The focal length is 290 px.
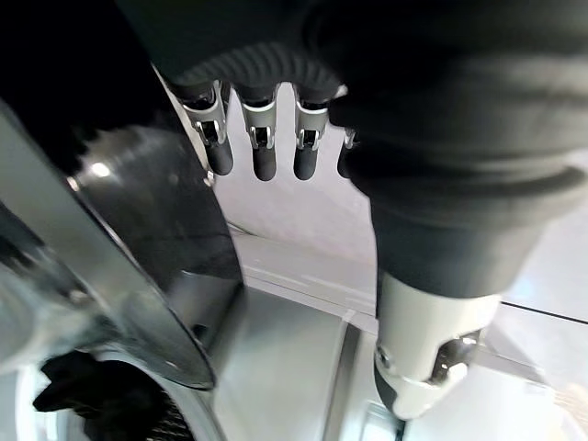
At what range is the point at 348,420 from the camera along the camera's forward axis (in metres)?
0.256

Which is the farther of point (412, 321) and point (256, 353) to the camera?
point (256, 353)

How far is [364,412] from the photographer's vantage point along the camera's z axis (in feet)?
0.828

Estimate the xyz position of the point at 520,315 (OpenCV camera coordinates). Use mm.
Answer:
(496, 173, 642)

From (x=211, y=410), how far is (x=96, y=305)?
0.205 m

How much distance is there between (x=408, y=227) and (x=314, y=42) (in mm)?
42

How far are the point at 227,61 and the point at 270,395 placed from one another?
298 millimetres

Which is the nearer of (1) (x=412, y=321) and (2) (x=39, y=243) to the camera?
(1) (x=412, y=321)

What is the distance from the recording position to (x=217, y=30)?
0.202 ft

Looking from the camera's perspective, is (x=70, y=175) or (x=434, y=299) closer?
(x=434, y=299)

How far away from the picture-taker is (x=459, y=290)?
0.067 m

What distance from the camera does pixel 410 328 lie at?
0.267 ft

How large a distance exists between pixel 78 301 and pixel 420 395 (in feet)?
0.656

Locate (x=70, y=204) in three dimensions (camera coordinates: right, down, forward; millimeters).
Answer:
(-94, -14, 118)

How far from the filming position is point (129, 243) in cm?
17.0

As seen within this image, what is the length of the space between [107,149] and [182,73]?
0.092m

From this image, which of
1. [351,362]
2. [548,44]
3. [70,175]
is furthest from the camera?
[351,362]

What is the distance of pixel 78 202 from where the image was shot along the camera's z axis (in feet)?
0.390

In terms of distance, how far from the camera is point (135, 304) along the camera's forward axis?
0.540 feet

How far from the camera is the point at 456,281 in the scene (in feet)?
0.216

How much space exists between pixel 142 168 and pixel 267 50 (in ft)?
0.424

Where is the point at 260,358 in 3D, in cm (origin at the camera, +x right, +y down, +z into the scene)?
(-4.0, 12.5, 29.7)

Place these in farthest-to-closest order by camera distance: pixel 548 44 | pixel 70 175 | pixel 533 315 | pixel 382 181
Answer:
pixel 533 315 → pixel 70 175 → pixel 382 181 → pixel 548 44
